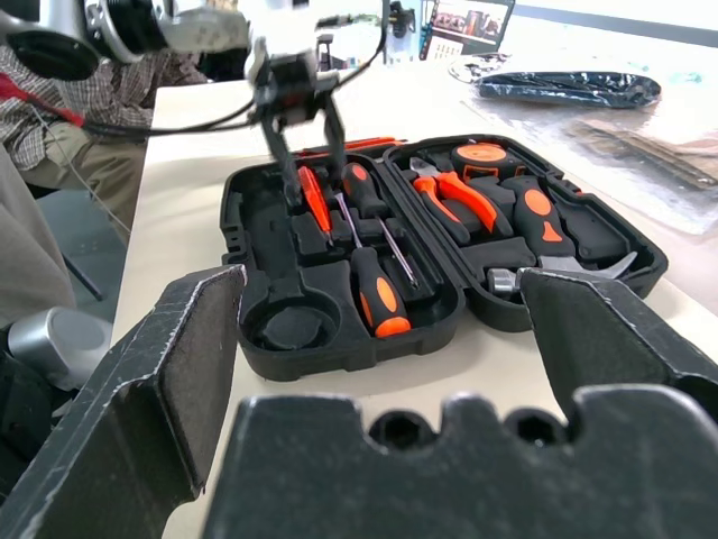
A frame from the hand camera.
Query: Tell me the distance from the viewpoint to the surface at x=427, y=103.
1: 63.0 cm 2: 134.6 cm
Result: 1
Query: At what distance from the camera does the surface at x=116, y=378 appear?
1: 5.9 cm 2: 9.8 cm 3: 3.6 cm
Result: 1
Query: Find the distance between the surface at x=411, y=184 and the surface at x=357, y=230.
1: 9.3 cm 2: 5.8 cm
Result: 1
